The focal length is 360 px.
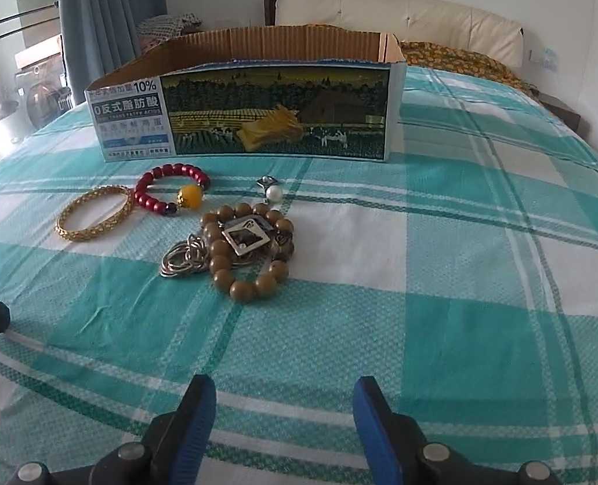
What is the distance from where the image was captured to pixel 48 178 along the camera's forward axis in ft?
1.004

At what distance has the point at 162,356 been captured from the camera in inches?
5.72

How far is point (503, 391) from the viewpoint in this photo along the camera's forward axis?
127mm

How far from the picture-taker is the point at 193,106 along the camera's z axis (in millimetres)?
274

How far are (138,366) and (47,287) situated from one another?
0.098m

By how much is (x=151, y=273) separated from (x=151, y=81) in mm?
175

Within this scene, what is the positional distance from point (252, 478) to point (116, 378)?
7.6cm

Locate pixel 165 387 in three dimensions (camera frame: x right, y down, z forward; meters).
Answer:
(-0.056, 0.060, 0.133)

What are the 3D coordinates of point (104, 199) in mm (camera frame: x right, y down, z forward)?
(-156, -39, 259)

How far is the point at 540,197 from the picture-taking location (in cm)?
25.6

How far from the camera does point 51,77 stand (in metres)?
1.863

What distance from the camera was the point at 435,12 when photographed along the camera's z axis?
1806 mm

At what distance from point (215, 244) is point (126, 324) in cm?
6.3

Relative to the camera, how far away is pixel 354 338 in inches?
6.01

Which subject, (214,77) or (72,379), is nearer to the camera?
(72,379)

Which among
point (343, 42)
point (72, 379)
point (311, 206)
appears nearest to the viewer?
point (72, 379)

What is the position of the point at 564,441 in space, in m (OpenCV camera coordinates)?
(0.116, 0.079, 0.103)

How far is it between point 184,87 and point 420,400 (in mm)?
274

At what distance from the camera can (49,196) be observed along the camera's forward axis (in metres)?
0.273

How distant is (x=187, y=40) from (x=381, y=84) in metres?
0.301

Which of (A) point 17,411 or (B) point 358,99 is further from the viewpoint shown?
(B) point 358,99

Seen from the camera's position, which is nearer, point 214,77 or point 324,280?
point 324,280

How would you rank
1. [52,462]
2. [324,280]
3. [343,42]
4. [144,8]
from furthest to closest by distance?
[144,8]
[343,42]
[324,280]
[52,462]
